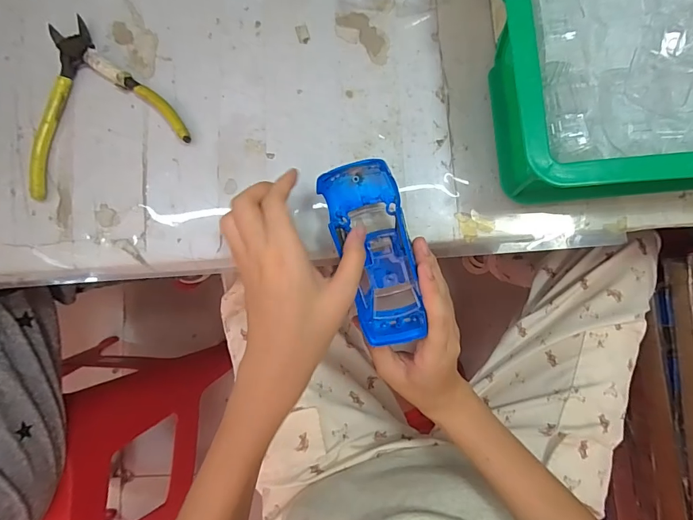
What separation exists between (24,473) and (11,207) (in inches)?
13.89

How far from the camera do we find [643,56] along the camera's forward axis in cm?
27.6

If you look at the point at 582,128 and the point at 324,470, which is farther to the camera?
the point at 324,470

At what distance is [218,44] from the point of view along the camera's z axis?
0.34 meters

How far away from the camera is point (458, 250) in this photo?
0.31 metres

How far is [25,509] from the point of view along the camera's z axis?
52.0cm

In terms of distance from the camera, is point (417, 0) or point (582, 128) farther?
point (417, 0)

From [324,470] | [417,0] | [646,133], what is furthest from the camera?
[324,470]

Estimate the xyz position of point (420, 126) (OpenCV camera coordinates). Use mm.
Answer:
(61, -108, 314)

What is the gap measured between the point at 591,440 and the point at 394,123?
425mm

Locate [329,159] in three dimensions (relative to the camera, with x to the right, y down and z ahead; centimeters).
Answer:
(-1.3, -8.2, 32.2)

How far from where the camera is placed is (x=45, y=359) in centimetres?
55.9

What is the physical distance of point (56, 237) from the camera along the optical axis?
0.34 meters

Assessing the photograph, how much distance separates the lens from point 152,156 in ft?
1.11

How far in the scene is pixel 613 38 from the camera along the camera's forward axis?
0.28m

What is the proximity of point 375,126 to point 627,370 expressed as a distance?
43.4 cm

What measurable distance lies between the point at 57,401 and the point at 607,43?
0.74 meters

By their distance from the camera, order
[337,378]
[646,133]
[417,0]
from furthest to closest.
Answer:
1. [337,378]
2. [417,0]
3. [646,133]

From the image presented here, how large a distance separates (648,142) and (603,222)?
64 mm

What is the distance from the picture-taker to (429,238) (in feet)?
1.02

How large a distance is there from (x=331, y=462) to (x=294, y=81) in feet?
1.35

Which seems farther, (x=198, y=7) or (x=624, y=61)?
(x=198, y=7)

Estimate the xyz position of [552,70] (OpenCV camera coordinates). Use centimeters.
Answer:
(15.7, -14.4, 28.6)
